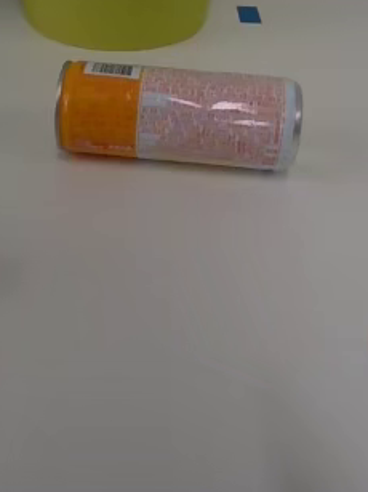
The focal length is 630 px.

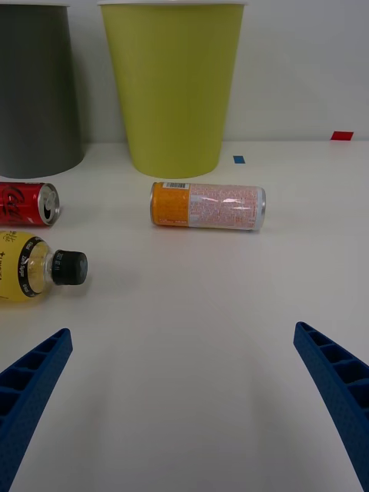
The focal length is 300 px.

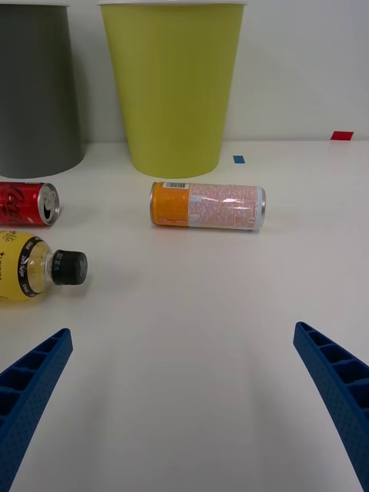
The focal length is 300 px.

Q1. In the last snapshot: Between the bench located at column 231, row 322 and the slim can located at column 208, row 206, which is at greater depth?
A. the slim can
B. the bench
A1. A

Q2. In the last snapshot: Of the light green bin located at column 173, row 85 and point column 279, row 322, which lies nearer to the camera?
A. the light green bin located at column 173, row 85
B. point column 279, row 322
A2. B

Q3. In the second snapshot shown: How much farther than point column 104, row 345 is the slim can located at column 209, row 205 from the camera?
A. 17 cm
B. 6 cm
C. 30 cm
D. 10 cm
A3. D

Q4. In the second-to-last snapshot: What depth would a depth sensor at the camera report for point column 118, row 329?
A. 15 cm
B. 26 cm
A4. B

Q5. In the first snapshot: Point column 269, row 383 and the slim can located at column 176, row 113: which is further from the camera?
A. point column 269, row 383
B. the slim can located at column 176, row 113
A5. B

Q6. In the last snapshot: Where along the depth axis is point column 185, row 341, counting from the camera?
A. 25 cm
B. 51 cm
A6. A

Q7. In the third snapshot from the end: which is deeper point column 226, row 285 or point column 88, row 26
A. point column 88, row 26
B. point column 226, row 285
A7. A

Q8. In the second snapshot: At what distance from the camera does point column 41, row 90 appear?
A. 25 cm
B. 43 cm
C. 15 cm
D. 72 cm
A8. B

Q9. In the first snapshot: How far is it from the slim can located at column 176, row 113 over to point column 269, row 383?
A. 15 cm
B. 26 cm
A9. A

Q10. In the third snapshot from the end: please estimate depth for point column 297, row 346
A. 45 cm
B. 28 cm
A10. B

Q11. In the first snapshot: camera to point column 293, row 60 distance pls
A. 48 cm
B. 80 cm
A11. A

